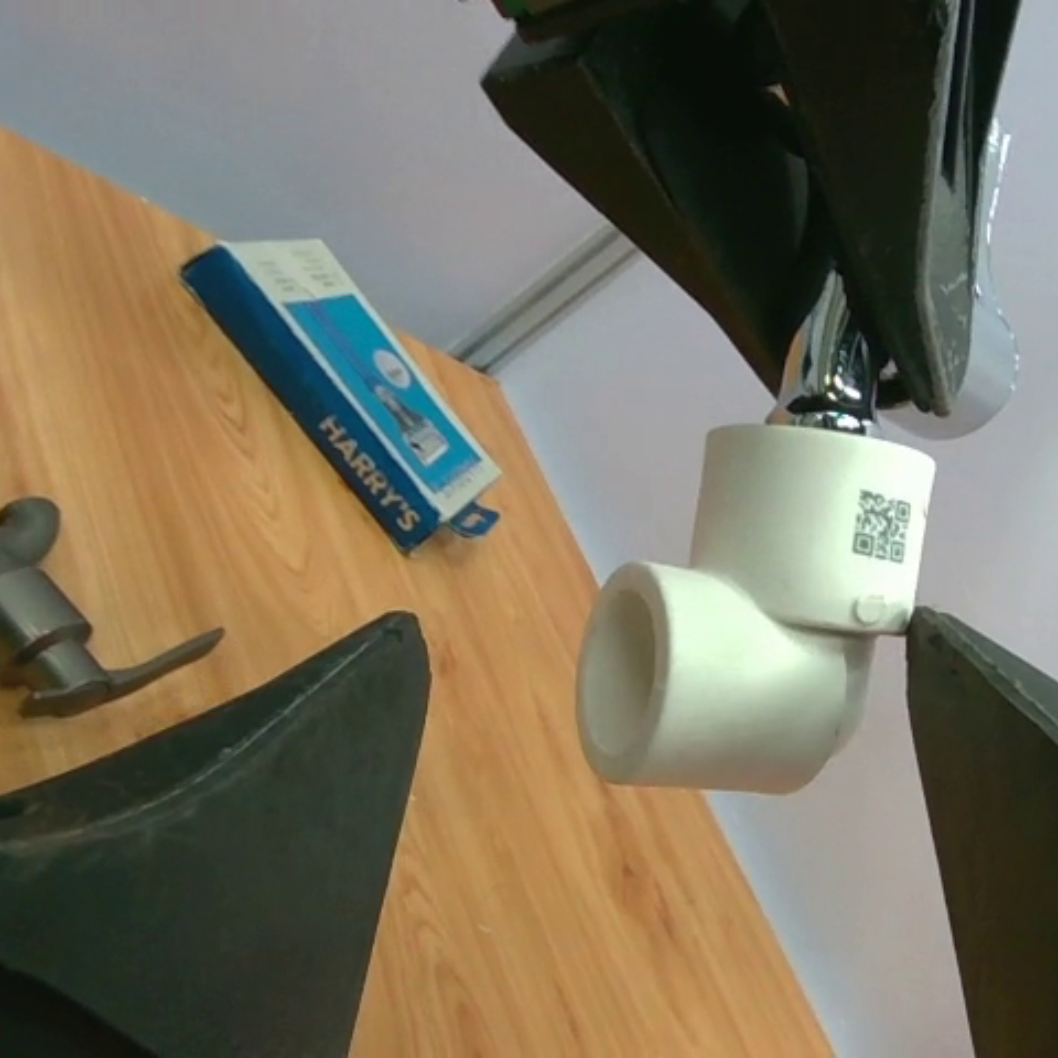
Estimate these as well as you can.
(1) For a viewer looking at a mirror reflection of this photo, which item sits on the left-hand side, the white elbow fitting at 728,644 or the blue package at 278,296?
Solution: the white elbow fitting
(2) If the camera fired its flash, would the white elbow fitting at 728,644 catch less of that light than the blue package at 278,296?
Solution: no
(3) Starting at the camera, which would the arm touch after the longer straight move, the white elbow fitting at 728,644 or the blue package at 278,296?
Solution: the blue package
(4) If the blue package at 278,296 tows the white elbow fitting at 728,644 behind it, which way is the pair heading in the image, right or left?
Solution: left
